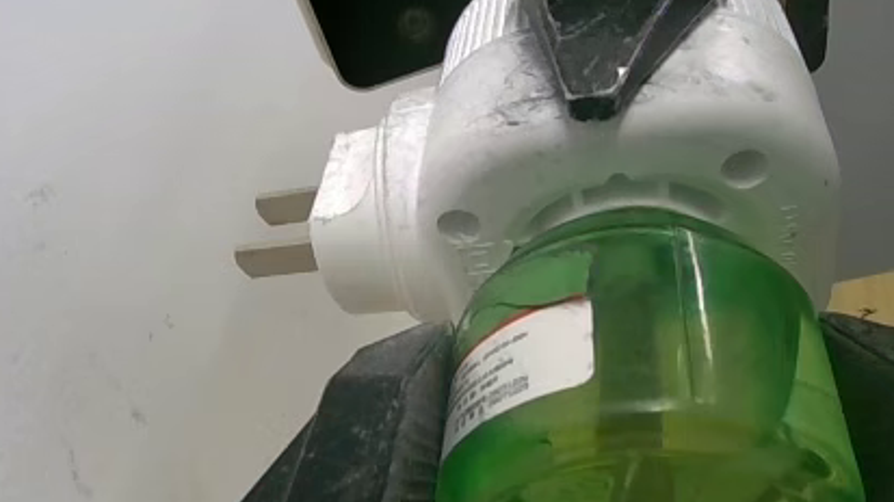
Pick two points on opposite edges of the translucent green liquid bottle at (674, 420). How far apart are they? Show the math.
Physical size ~ 3.6 cm
Opposite edges: (449, 420), (843, 420)
Size in the image = 843 - 449 = 394 px
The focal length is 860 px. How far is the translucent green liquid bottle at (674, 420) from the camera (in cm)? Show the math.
Depth = focal length * physical size / size in the image = 860 * 3.6 / 394 = 7.9 cm
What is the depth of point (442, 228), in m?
0.100
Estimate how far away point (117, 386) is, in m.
0.276
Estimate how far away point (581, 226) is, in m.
0.089
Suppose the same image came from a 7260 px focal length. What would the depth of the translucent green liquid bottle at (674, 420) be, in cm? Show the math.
Depth = focal length * physical size / size in the image = 7260 * 3.6 / 394 = 66.3 cm
